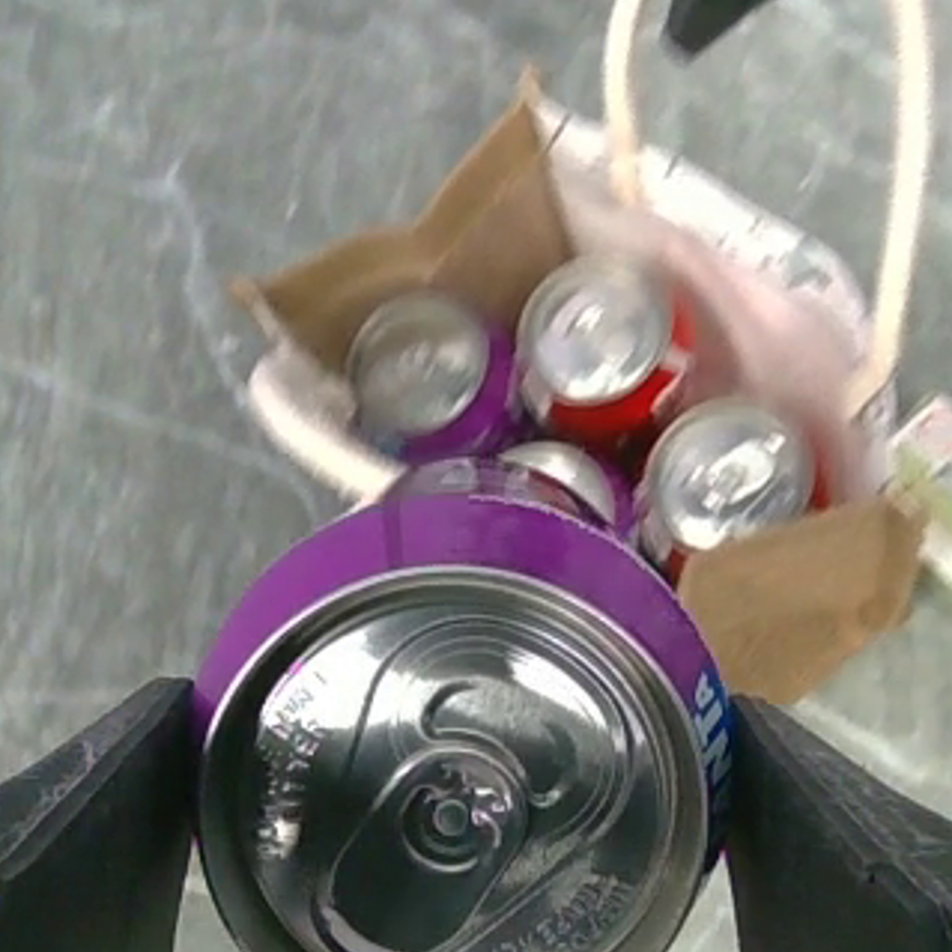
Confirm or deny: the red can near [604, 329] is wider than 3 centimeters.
yes
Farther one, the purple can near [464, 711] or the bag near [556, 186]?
the bag
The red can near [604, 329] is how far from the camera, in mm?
413 millimeters
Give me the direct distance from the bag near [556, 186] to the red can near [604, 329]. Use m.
0.066 meters
